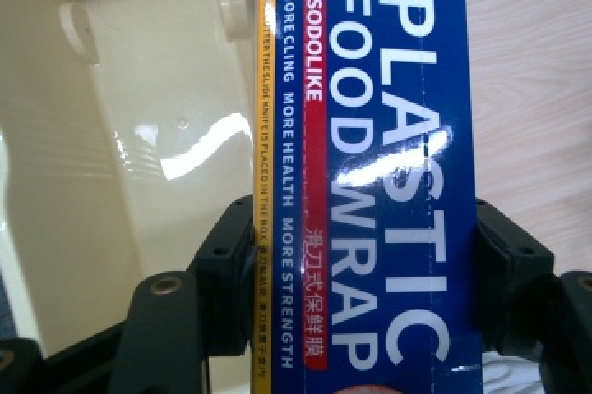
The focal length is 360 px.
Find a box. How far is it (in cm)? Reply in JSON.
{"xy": [365, 330], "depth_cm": 8.1}
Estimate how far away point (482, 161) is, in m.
0.406
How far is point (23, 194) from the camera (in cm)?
21.4
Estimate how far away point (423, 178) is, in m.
0.087
